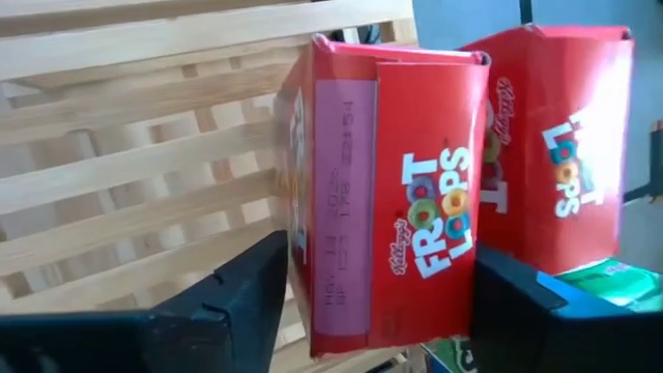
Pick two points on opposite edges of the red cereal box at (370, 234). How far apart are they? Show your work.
Physical span ≈ 6.9 cm
Edge pixels: (361, 348), (386, 46)
Span in the image = √((386 − 361)² + (348 − 46)²) = 303 px
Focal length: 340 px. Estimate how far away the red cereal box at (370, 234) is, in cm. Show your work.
Depth = focal length × physical span / span in the image = 340 × 6.9 / 303 = 7.7 cm
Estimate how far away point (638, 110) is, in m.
1.956
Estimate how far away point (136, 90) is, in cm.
15.8
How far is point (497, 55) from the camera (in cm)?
9.5
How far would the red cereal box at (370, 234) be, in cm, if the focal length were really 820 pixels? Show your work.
Depth = focal length × physical span / span in the image = 820 × 6.9 / 303 = 18.7 cm
